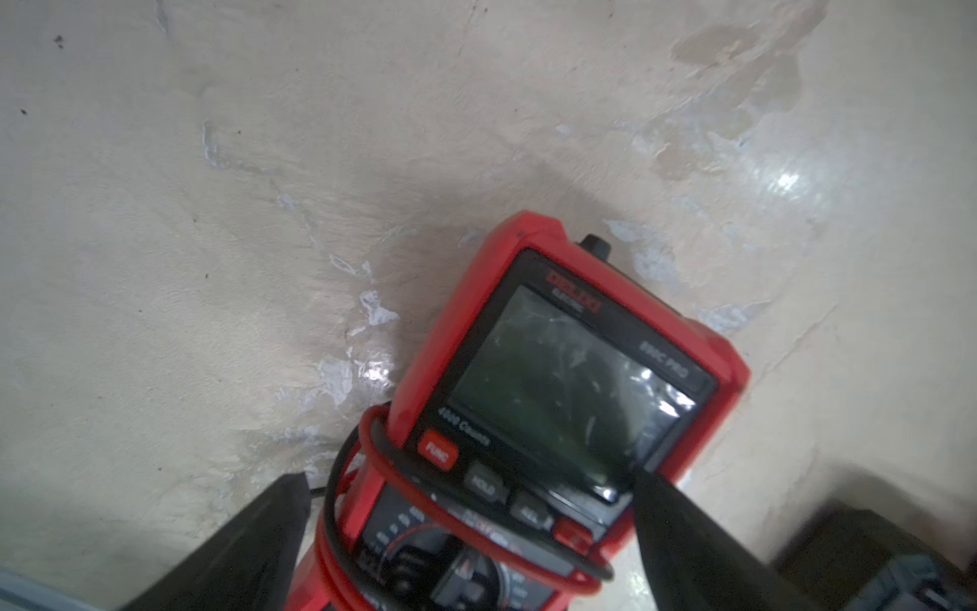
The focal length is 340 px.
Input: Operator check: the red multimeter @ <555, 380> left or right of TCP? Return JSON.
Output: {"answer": "right"}
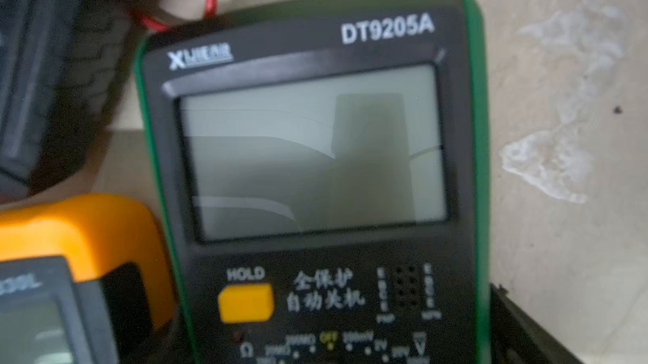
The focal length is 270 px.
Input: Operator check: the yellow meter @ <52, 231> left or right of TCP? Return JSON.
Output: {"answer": "left"}
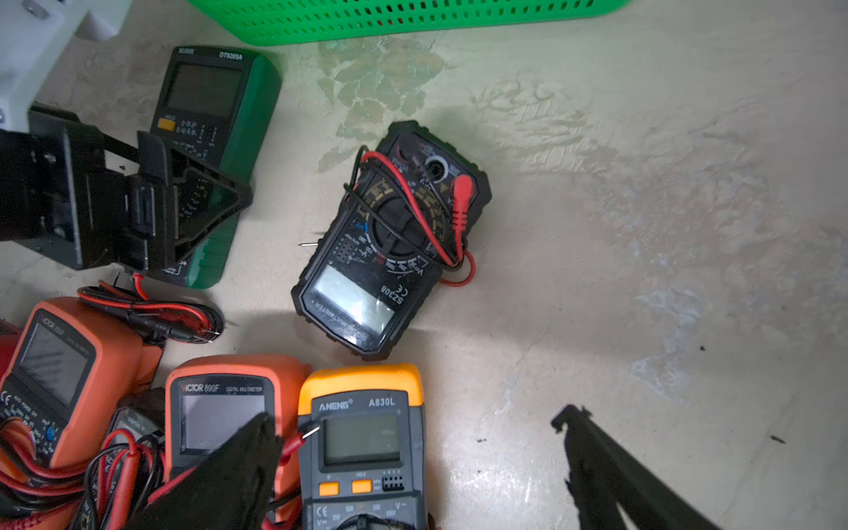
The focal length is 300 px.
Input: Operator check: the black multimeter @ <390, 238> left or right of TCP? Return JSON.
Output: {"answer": "left"}
